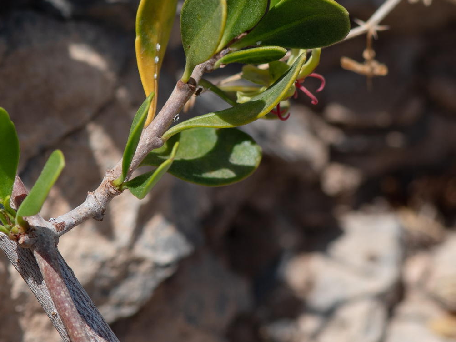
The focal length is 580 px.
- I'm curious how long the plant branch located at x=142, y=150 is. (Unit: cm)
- About 4.7 centimetres
